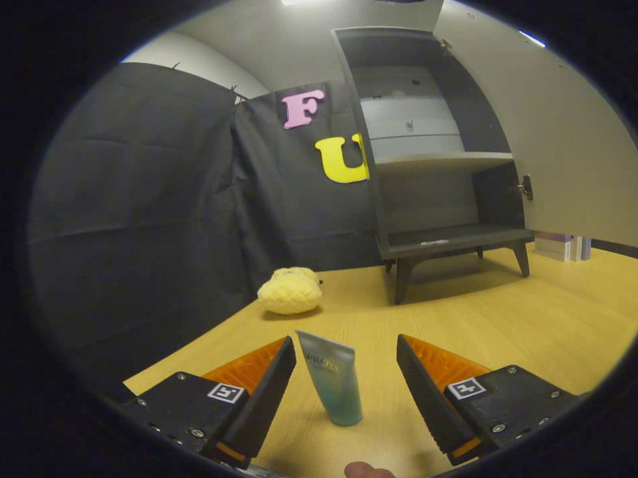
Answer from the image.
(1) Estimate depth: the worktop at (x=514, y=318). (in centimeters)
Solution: 21.5 cm
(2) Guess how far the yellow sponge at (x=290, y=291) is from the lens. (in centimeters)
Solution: 45.2 cm
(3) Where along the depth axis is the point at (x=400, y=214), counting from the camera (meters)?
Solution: 0.613 m
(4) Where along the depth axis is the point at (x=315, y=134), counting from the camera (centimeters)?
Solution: 109.4 cm
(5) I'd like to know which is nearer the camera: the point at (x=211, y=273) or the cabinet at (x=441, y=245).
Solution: the cabinet at (x=441, y=245)
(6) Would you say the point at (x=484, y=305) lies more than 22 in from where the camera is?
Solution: no
